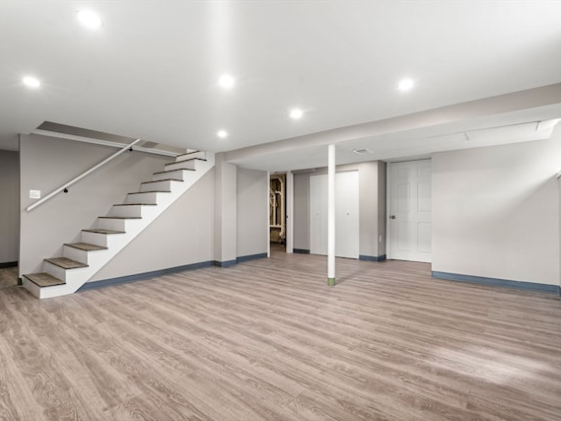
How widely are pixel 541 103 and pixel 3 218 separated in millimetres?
8359

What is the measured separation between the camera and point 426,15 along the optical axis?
5.97 feet

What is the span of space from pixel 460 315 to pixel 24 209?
6051 millimetres

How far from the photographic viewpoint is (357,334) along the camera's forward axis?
269 centimetres

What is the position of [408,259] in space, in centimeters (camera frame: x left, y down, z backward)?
(-289, 112, -665)

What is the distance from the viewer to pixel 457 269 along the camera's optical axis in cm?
489

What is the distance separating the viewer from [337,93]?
9.81 feet

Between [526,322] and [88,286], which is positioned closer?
[526,322]

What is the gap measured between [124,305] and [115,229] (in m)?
1.78

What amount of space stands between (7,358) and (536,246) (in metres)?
6.18

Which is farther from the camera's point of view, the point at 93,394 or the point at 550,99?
the point at 550,99

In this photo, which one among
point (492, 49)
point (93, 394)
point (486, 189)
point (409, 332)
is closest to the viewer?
point (93, 394)

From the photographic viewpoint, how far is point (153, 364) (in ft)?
7.00

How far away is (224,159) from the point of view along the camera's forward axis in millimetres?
5935

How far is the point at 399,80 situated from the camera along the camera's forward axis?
2.70 m

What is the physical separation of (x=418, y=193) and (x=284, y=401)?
5.81 meters

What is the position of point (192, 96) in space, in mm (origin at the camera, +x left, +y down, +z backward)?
(926, -1201, -3015)

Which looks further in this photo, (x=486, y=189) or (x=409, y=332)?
(x=486, y=189)

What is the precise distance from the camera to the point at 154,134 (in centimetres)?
454

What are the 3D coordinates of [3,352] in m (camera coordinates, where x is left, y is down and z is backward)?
(2.25, 1.15, -2.28)

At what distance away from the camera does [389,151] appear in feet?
16.8

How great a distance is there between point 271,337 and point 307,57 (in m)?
2.39

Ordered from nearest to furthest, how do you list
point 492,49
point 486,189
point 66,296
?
point 492,49 < point 66,296 < point 486,189
